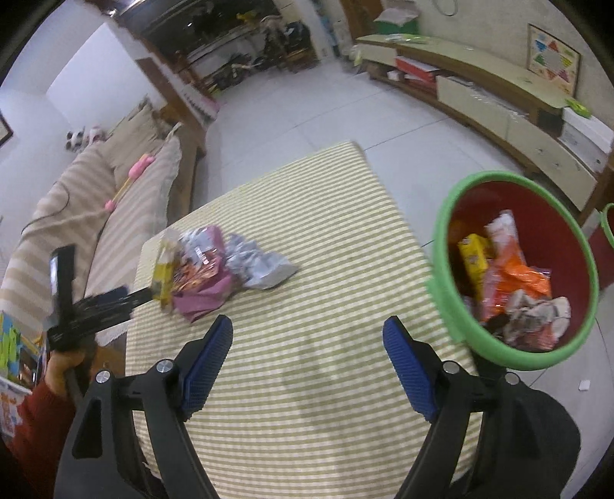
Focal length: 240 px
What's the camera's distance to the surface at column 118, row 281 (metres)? 0.587m.
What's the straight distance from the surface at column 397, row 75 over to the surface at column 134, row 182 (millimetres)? 1799mm.
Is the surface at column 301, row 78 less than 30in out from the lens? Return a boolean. False
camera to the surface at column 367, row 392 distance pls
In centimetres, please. 19.9cm.
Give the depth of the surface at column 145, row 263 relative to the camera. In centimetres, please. 44.8cm.
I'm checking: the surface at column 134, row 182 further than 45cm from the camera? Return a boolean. True
